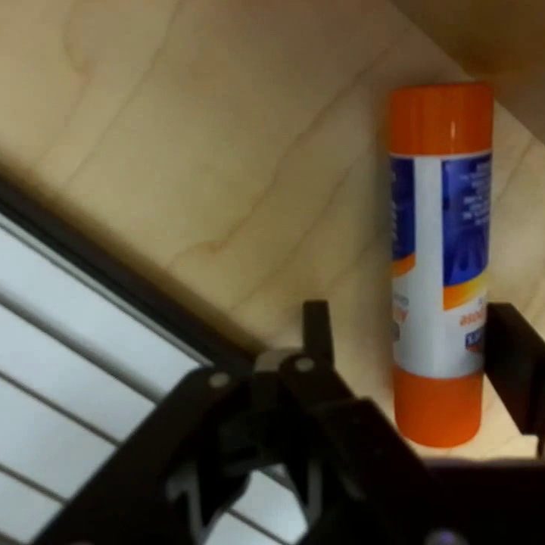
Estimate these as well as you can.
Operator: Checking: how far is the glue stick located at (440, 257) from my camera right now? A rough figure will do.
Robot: 0.15 m
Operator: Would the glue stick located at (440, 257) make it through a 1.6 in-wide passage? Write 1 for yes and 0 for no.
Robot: 1
